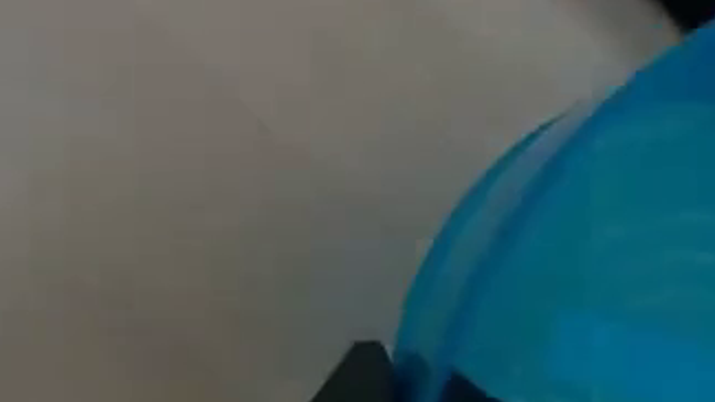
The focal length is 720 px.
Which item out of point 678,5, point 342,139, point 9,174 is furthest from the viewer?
point 678,5

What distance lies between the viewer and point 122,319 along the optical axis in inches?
5.17

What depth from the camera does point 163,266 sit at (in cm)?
13.4

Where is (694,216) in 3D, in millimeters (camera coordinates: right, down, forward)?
(61, 3, 132)

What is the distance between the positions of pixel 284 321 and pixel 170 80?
0.052 m

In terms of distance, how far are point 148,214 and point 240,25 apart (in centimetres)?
4.1

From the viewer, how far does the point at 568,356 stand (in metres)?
0.131

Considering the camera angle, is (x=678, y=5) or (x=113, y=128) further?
(x=678, y=5)

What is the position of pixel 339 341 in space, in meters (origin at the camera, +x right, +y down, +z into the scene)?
(-0.004, 0.029, 0.146)

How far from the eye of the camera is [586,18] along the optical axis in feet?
0.546

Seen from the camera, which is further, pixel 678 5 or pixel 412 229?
pixel 678 5

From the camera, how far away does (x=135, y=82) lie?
0.438ft

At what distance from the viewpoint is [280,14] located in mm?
143

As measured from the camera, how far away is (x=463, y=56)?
0.512 feet

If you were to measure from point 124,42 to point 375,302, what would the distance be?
0.071 metres

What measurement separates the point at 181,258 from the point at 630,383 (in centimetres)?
8.8

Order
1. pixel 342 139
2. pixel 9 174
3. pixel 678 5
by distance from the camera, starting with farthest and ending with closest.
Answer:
1. pixel 678 5
2. pixel 342 139
3. pixel 9 174

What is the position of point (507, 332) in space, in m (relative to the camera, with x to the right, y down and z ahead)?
(0.027, 0.024, 0.128)

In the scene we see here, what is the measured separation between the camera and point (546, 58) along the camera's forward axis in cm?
16.3

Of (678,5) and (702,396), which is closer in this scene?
(702,396)

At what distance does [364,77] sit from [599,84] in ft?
0.186

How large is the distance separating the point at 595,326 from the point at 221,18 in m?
0.091

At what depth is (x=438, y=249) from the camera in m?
0.151
